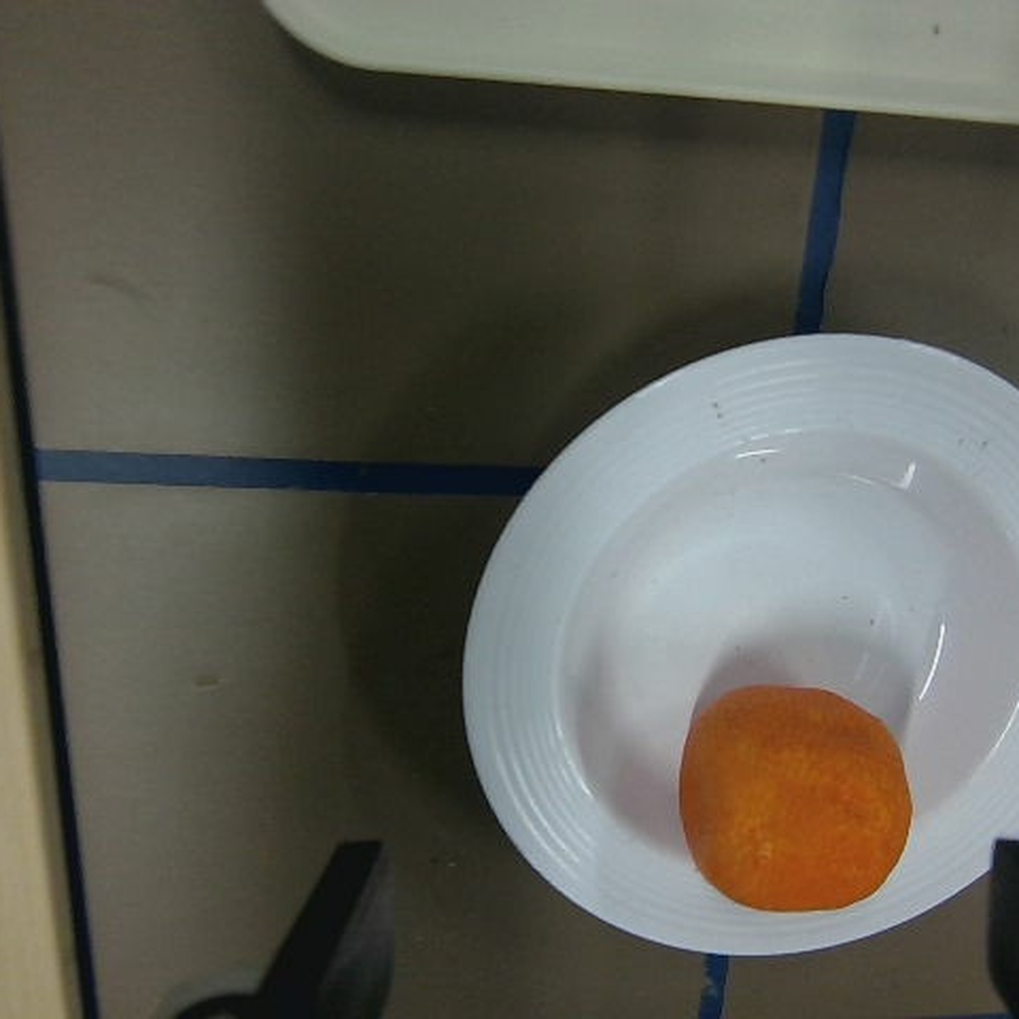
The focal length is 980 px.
Question: Which side of the image has the orange seen at (795, 790) in it, left or right?
Answer: Right.

Question: Suppose the plate seen at (856, 519) gets bumped rightward in the photo. Does that move it toward the centre?
Answer: No.

